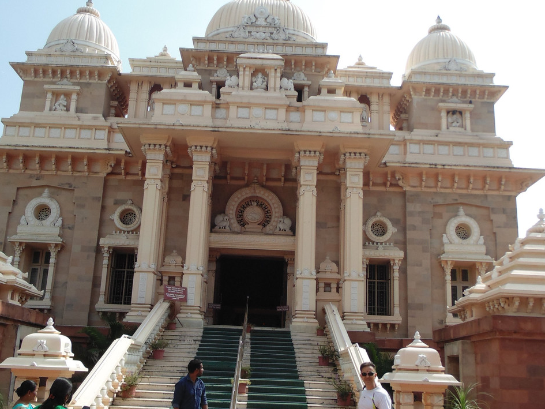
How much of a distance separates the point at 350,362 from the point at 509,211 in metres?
13.1

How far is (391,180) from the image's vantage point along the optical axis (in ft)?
84.3

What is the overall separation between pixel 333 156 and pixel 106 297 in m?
10.6

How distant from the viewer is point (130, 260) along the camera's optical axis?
85.1 ft

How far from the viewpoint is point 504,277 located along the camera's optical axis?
14723 millimetres

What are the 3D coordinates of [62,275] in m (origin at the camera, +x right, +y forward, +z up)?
(-8.37, 24.90, -2.83)

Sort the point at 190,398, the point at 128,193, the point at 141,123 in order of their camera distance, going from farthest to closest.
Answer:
the point at 128,193, the point at 141,123, the point at 190,398

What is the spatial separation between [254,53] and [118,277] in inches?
426

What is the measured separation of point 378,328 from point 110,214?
1176cm

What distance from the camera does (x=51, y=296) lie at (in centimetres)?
2459

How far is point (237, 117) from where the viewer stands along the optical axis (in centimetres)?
2227

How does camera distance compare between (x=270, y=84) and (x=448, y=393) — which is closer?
(x=448, y=393)

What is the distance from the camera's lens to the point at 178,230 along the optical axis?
81.8 ft

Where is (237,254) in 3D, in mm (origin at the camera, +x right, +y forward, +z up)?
(-1393, 25081, -2022)

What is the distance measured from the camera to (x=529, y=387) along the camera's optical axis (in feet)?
43.8

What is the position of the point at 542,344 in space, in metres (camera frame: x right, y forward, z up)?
(5.97, 13.66, -3.10)

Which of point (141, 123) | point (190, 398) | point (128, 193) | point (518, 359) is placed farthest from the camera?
point (128, 193)

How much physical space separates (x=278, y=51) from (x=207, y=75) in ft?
10.6

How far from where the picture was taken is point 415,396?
12301 millimetres

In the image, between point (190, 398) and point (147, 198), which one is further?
point (147, 198)

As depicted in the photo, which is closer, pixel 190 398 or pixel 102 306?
pixel 190 398

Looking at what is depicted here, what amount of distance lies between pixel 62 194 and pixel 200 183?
288 inches

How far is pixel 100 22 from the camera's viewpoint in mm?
30154
